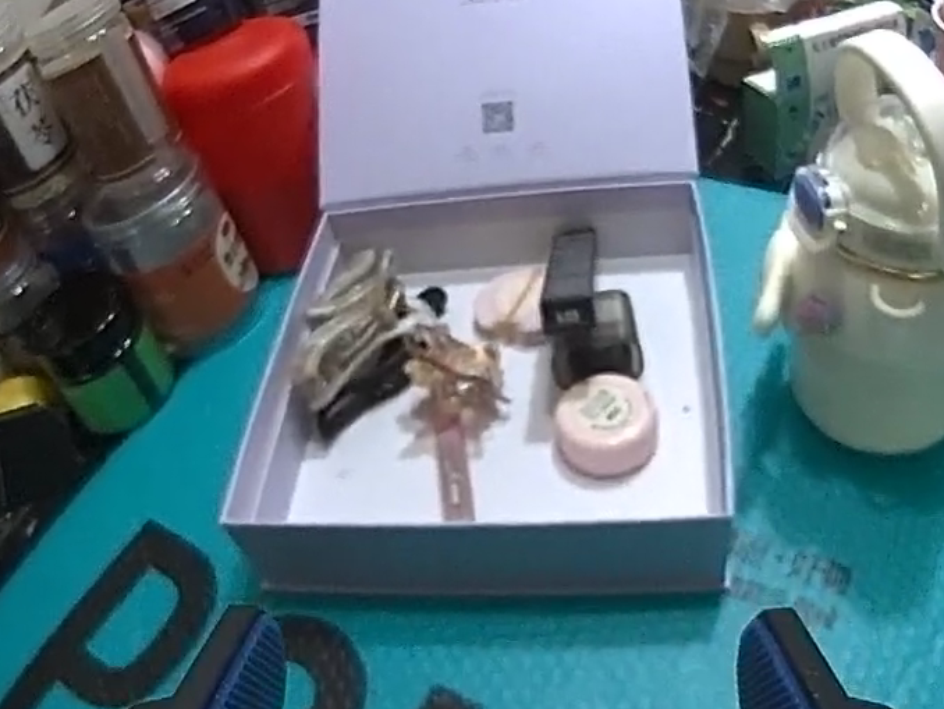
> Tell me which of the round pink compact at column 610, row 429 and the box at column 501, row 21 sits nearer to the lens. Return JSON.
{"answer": "round pink compact"}
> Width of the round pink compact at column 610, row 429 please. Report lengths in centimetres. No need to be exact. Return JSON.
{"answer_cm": 5}
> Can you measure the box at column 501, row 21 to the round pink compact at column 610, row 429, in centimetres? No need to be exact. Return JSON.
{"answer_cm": 25}
